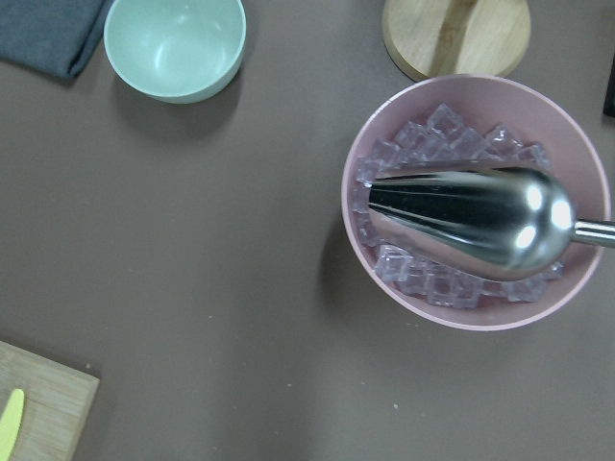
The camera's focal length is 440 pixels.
Please determine how far apart the surface at 201,135 and the surface at 166,289 are. Answer in a sentence.
Taking depth into account, the surface at 201,135 and the surface at 166,289 are 15.9 centimetres apart.
Is the surface at 437,201 at a shallower depth than the surface at 12,219? Yes or no?
yes
Where along the depth axis is the surface at 166,289, counting from the camera? Answer in a sentence.
The distance from the camera to the surface at 166,289 comes out to 43.0 centimetres.
Guess how far the surface at 222,237 is from the lens. Answer in a sentence.
The camera sees the surface at 222,237 at a depth of 43.6 centimetres.
How distant is the surface at 12,219 from the surface at 437,201? Answer in a sentence.
The surface at 437,201 and the surface at 12,219 sit about 41.3 centimetres from each other.
Depth of the surface at 201,135 from the viewer? Answer in a sentence.
The distance between the lens and the surface at 201,135 is 45.5 centimetres.
